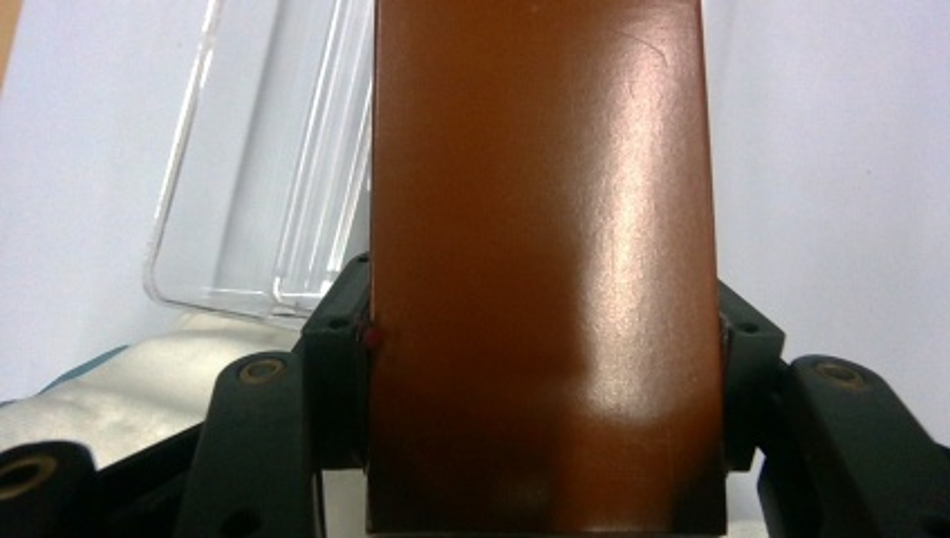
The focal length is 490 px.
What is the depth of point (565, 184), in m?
0.079
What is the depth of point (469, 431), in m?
0.077
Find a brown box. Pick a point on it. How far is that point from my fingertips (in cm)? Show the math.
Where the fingertips would meet: at (516, 301), depth ≈ 11.4 cm
Brown box: at (541, 258), depth ≈ 7.8 cm
Ahead = object depth - fingertip depth = 7.8 - 11.4 = -3.6 cm
Right of the fingertips ≈ 0.1 cm
Down from the fingertips ≈ -0.9 cm
Straight-line distance = sqrt(ahead^2 + right^2 + down^2) = sqrt((-3.6)^2 + 0.1^2 + (-0.9)^2) = 3.7 cm
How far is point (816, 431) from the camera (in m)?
0.060
